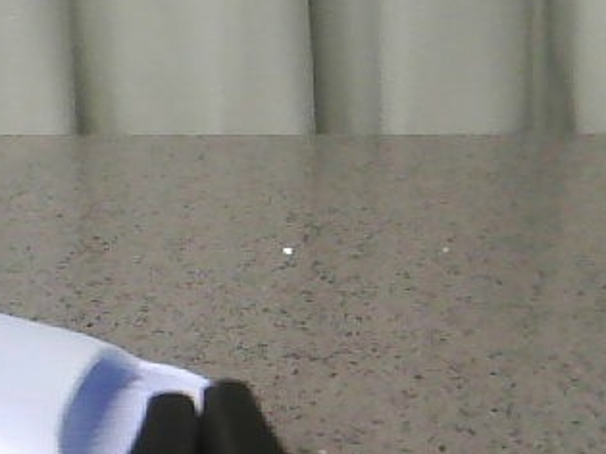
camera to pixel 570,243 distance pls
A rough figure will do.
about 18 inches
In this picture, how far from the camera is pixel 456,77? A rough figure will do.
about 25 inches
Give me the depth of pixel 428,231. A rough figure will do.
about 19 inches
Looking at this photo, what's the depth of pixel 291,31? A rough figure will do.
about 24 inches
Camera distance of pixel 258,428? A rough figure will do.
about 4 inches
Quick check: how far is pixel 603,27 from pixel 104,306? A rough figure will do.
about 15 inches
